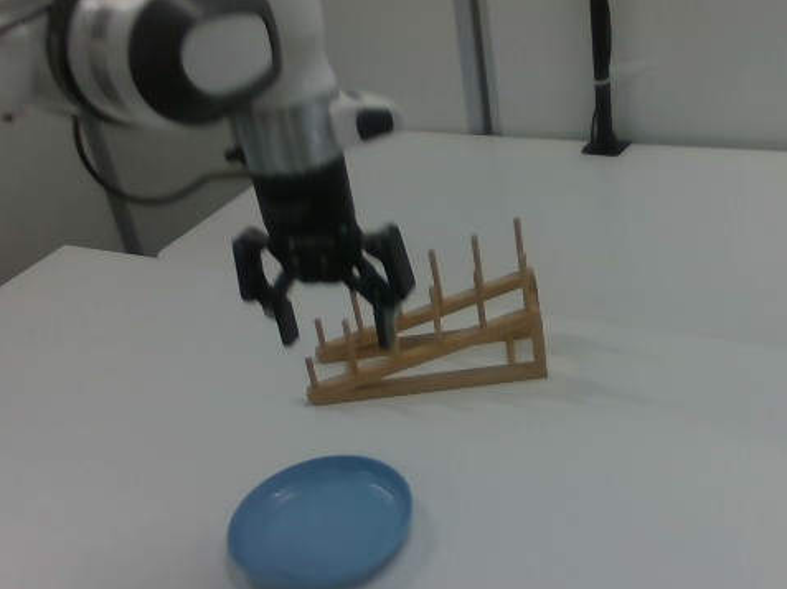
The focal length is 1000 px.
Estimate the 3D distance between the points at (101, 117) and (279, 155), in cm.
12.8
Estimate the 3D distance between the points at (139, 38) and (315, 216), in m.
0.195
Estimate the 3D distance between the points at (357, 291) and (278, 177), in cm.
11.0
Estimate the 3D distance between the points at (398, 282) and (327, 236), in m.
0.068
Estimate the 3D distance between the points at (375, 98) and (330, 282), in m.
0.155
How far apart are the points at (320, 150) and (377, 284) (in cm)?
13.2
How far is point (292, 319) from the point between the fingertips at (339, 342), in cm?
4.7
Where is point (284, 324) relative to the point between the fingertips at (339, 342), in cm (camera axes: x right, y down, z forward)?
-4.7, -1.6, -0.5
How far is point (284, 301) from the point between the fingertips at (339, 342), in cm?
5.9
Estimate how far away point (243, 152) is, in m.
0.759
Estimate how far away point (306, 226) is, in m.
0.781
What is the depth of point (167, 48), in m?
0.635
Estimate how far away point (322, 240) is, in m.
0.811
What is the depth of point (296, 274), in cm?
83.5
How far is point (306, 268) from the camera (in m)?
0.829
